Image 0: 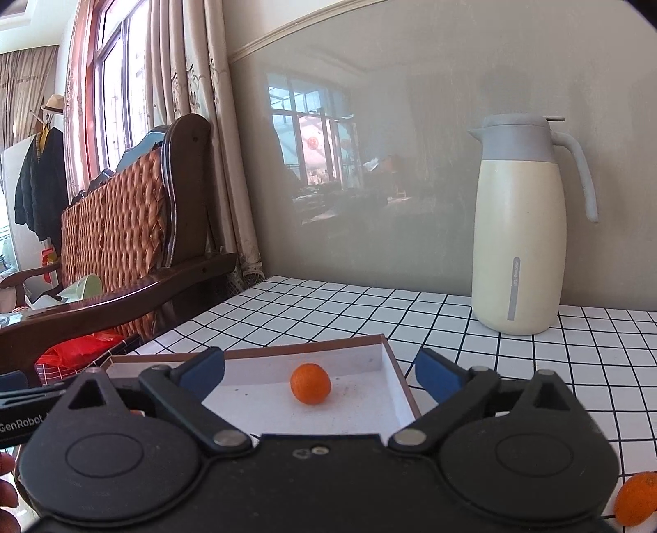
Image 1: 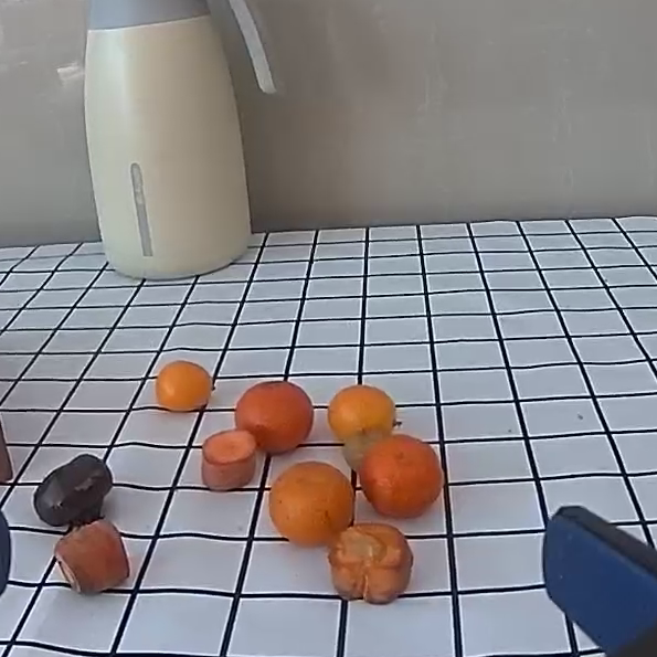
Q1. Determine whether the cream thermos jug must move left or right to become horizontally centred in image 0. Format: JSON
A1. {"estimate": "left"}

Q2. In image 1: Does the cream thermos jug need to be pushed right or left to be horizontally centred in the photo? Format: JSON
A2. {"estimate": "right"}

